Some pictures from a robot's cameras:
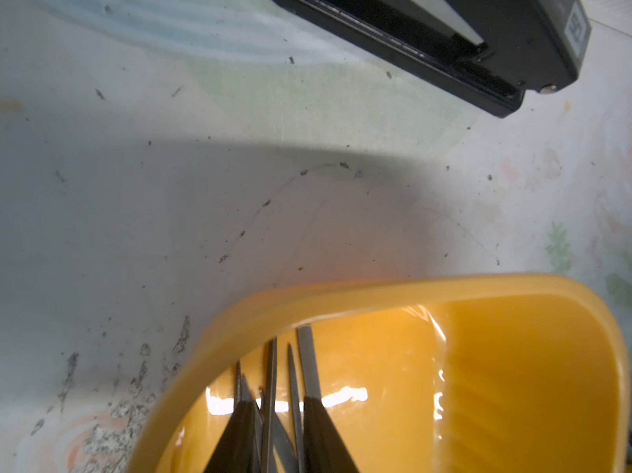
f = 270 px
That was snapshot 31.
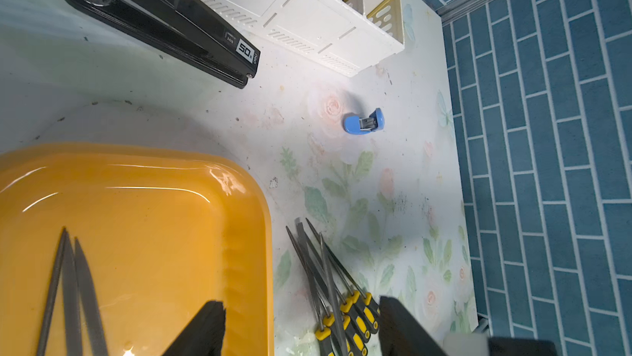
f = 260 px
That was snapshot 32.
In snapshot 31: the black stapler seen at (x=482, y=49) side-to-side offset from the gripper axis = 4 inches right
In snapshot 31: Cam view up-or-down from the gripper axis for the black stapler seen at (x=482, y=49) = Up
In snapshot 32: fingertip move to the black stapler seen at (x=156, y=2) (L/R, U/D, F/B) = 4 inches left, then 4 inches up, then 6 inches forward
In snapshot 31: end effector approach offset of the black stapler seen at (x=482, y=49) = 3 inches
